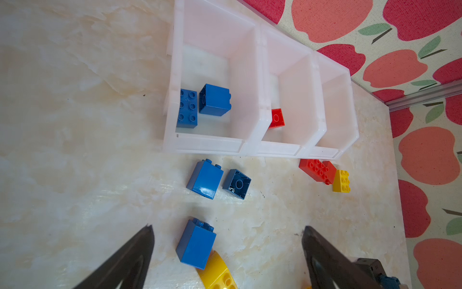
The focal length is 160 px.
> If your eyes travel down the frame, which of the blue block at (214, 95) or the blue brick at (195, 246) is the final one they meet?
the blue brick
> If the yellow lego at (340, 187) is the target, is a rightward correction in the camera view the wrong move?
no
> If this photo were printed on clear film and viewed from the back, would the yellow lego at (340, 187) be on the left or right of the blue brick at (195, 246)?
left
